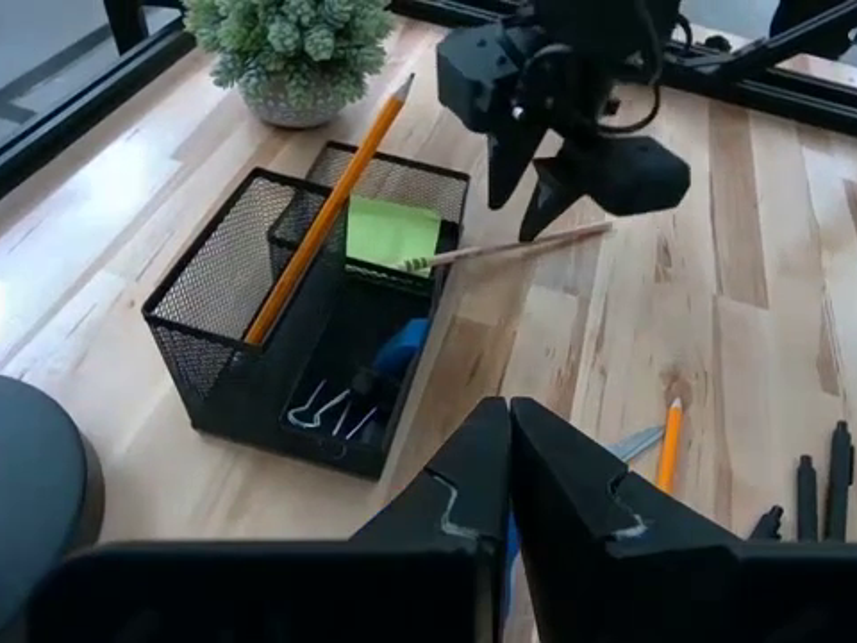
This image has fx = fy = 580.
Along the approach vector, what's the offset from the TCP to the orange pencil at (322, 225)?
Around 18.4cm.
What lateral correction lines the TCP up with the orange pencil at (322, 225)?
8.1cm to the left.
